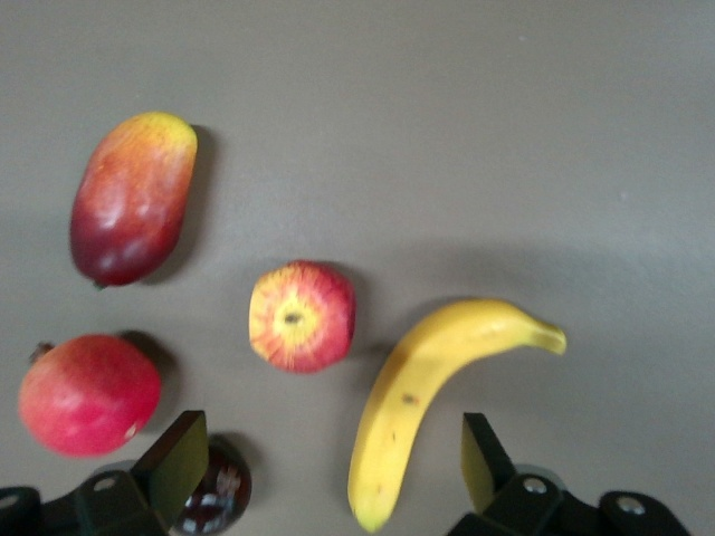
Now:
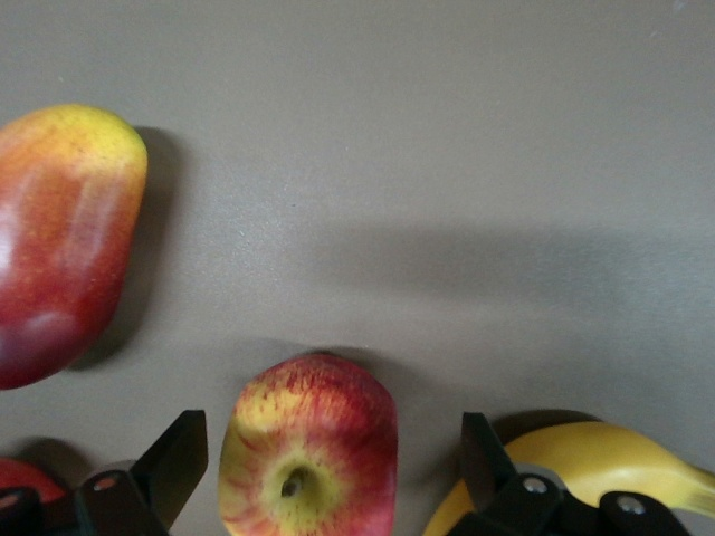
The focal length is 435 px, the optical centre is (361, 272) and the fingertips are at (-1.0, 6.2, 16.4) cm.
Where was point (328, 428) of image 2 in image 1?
[309, 284]
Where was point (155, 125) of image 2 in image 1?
[199, 123]
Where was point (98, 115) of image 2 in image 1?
[171, 117]
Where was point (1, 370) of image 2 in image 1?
[112, 273]
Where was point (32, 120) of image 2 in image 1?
[135, 121]
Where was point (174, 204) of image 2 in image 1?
[213, 173]
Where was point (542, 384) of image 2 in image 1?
[450, 280]
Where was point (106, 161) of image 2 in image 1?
[176, 144]
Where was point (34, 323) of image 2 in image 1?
[132, 243]
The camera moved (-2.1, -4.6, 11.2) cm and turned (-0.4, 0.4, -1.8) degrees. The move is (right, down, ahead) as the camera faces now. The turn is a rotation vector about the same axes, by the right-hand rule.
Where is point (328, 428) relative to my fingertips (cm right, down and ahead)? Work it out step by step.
In image 1: (309, 284)
Lens distortion: small
With the camera's turn undone = (309, 284) rotated by (0.4, -0.4, 1.8) degrees = (306, 279)
Disparity in y = 279 − 428 = -149 px
Pixels from centre = 279 − 272 = 7 px
Depth = (focal length × move down − pixels from centre × move ahead) ÷ disparity = (435 × (-4.6) − 7 × 11.2) ÷ (-149) = (-2001 − 78.4) ÷ (-149) = -2079.4 ÷ (-149) = 14.0 cm
Right of the camera = (x − centre x) × depth ÷ focal length = (328 − 361) × 14.0 ÷ 435 = -1.1 cm
Down from the camera = (y − centre y) × depth ÷ focal length = (428 − 272) × 14.0 ÷ 435 = 5.0 cm
From the fingertips = (right, down, depth) − fingertips = (-1.1, 5.0, 14.0) − (-1.0, 6.2, 16.4) = (-0.1, -1.2, -2.4) cm
If I closed now, would that point be between the fingertips? maybe
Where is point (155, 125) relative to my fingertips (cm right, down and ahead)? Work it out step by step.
In image 1: (199, 123)
Lens distortion: small
With the camera's turn undone = (199, 123) rotated by (0.4, -0.4, 1.8) degrees = (200, 114)
Disparity in x = 200 − 155 = 45 px
Pixels from centre = 200 − 361 = -161 px
Depth = (focal length × move right − pixels from centre × move ahead) ÷ disparity = (435 × (-2.1) − (-161) × 11.2) ÷ 45 = (-913.5 − (-1803.2)) ÷ 45 = 889.7 ÷ 45 = 19.8 cm
Right of the camera = (x − centre x) × depth ÷ focal length = (155 − 361) × 19.8 ÷ 435 = -9.4 cm
Down from the camera = (y − centre y) × depth ÷ focal length = (125 − 272) × 19.8 ÷ 435 = -6.7 cm
From the fingertips = (right, down, depth) − fingertips = (-9.4, -6.7, 19.8) − (-1.0, 6.2, 16.4) = (-8.4, -12.9, 3.4) cm
If I closed now, would that point be between the fingertips? no
